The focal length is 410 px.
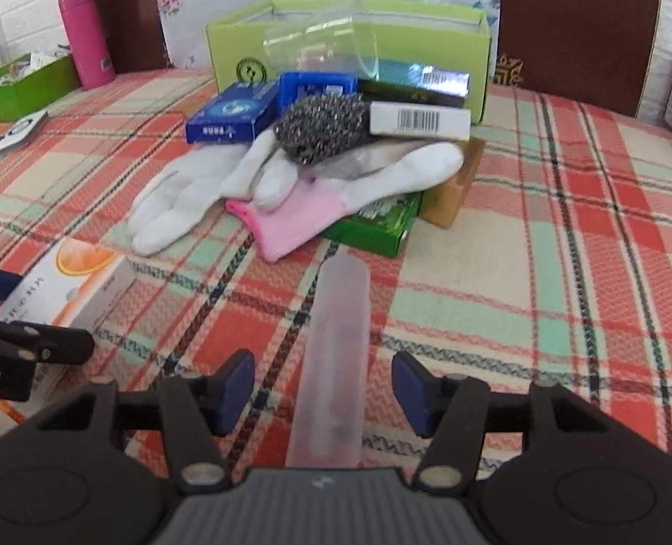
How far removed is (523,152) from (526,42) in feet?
0.652

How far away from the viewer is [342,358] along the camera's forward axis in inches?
5.55

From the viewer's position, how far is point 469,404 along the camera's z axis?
3.17 inches

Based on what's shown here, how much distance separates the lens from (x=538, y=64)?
1.333 ft

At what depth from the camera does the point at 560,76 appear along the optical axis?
40.5 centimetres

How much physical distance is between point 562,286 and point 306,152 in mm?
175

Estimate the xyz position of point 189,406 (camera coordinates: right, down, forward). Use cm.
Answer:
(-3.0, 2.8, 7.8)

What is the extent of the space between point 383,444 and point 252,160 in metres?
0.193

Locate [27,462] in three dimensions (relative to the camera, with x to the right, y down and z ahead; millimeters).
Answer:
(-51, 32, 47)

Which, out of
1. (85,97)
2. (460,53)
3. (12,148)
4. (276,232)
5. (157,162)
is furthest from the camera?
(85,97)

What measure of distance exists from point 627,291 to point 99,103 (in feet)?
2.019

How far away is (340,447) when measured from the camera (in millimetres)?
121

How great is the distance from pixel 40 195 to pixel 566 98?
1.935ft

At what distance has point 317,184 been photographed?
0.770 feet

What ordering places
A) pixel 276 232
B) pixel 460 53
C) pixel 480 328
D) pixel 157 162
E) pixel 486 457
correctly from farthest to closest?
pixel 157 162 → pixel 460 53 → pixel 276 232 → pixel 480 328 → pixel 486 457

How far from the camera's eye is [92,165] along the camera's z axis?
33.3cm

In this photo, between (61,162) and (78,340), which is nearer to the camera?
(78,340)

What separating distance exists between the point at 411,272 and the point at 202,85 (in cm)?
38.4

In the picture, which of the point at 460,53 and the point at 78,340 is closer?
the point at 78,340

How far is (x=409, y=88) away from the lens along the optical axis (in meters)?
0.295

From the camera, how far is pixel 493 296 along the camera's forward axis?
21.0cm

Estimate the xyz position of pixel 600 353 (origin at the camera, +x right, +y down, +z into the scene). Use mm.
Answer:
(140, 44, 178)

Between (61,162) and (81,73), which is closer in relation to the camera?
(61,162)
